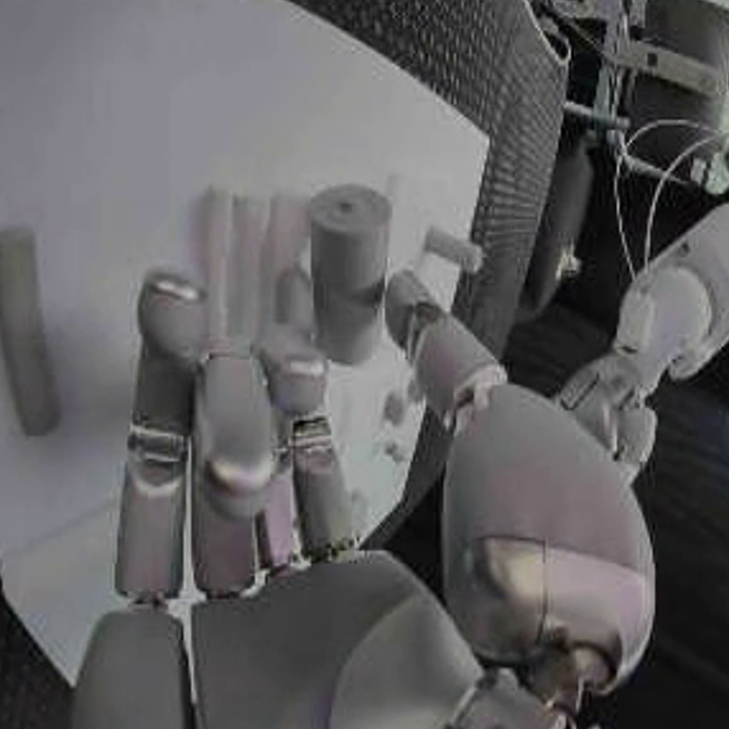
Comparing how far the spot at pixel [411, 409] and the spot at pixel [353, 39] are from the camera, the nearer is the spot at pixel [353, 39].
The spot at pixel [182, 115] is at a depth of 97mm.
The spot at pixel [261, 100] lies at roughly 118mm from the camera.
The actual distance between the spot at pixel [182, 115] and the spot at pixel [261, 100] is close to 34mm.
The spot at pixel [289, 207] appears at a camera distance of 149mm.
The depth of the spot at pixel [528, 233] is 574mm.
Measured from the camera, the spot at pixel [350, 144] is 163mm away.
